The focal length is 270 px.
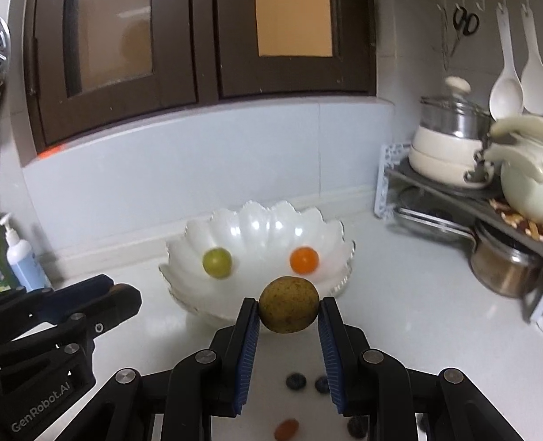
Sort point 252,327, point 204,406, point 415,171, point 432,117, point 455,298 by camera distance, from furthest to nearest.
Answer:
1. point 415,171
2. point 432,117
3. point 455,298
4. point 252,327
5. point 204,406

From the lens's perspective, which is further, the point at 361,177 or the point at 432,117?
the point at 361,177

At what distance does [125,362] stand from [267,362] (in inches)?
7.65

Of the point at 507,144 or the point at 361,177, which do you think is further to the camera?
the point at 361,177

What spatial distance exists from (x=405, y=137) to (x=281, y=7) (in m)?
0.404

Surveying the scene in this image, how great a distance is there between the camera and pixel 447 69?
1.324 ft

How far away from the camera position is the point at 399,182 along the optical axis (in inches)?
21.12

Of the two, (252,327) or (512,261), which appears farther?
(512,261)

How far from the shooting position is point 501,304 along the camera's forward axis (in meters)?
0.307

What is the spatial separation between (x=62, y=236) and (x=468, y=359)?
71.5 centimetres

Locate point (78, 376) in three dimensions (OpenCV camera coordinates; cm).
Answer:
(-6.6, 5.1, 6.3)

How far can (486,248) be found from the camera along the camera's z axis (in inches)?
13.31

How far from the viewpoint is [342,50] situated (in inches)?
19.58

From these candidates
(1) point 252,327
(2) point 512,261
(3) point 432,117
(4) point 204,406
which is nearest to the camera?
(4) point 204,406

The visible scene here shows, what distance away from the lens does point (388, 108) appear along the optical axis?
0.517 m

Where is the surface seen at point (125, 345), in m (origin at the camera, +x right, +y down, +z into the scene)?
(-0.212, 0.174, 0.319)

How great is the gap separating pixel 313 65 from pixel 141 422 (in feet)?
1.966

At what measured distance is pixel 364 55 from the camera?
513 mm

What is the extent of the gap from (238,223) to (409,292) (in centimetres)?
32.2

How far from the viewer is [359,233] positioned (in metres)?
0.526

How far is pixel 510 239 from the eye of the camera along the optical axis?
0.295 metres

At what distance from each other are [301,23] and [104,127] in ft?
1.472

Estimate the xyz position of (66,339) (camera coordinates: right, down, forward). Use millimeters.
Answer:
(-87, 48, 82)
